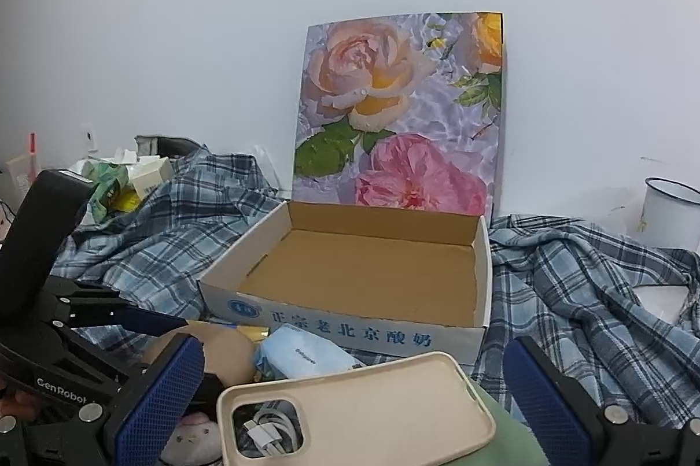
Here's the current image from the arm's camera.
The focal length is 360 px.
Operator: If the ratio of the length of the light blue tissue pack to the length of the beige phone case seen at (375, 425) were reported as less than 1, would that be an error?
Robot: no
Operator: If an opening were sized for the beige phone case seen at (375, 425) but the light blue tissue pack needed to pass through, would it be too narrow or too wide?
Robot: too wide
